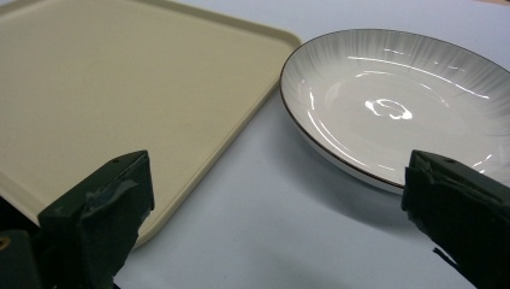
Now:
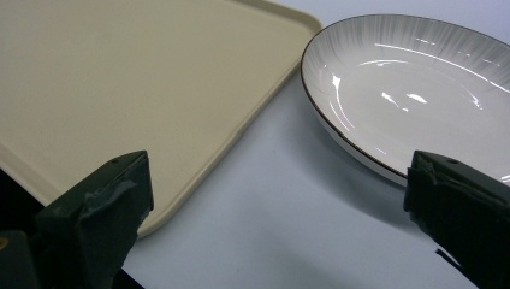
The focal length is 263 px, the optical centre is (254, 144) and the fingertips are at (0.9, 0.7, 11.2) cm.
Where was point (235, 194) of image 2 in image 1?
[222, 204]
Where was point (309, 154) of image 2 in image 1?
[292, 164]
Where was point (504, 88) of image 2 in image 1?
[473, 92]
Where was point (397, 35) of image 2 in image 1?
[372, 48]
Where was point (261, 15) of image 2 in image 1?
[243, 34]
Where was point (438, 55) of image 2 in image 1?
[411, 65]
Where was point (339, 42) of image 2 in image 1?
[318, 57]
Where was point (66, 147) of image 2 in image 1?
[59, 168]
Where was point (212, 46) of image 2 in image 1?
[197, 66]
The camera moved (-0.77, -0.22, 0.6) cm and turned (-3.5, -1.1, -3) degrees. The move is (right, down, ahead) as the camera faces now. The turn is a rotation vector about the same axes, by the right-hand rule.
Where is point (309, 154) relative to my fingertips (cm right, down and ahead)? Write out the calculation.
In image 1: (292, 164)
Lens distortion: small
Without the rotation = (292, 164) rotated by (3.5, 1.1, 3) degrees = (296, 150)
Parallax in x = 296 - 309 = -13 px
Pixels from centre = 296 - 254 = 42 px
Depth = (focal length * move right - pixels from centre * move ahead) / parallax = (263 * (-0.77) - 42 * 0.6) / (-13) = (-202.51 - 25.2) / (-13) = -227.71 / (-13) = 17.5 cm
Right of the camera = (x - centre x) * depth / focal length = (309 - 254) * 17.5 / 263 = 3.7 cm
Down from the camera = (y - centre y) * depth / focal length = (154 - 144) * 17.5 / 263 = 0.7 cm
From the fingertips = (right, down, depth) - fingertips = (3.7, 0.7, 17.5) - (0.9, 0.7, 11.2) = (2.8, 0.0, 6.3) cm
Between the fingers? no
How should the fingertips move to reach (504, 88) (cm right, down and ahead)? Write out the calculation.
In image 1: (473, 92)
Lens distortion: small
Without the rotation = (473, 92) rotated by (3.5, 1.1, 3) degrees = (488, 86)
Parallax in x = 488 - 504 = -16 px
Pixels from centre = 488 - 254 = 234 px
Depth = (focal length * move right - pixels from centre * move ahead) / parallax = (263 * (-0.77) - 234 * 0.6) / (-16) = (-202.51 - 140.4) / (-16) = -342.91 / (-16) = 21.4 cm
Right of the camera: about 20.6 cm
Down from the camera: about -4.6 cm
From the fingertips = (right, down, depth) - fingertips = (20.6, -4.6, 21.4) - (0.9, 0.7, 11.2) = (19.7, -5.3, 10.2) cm
Between the fingers? no
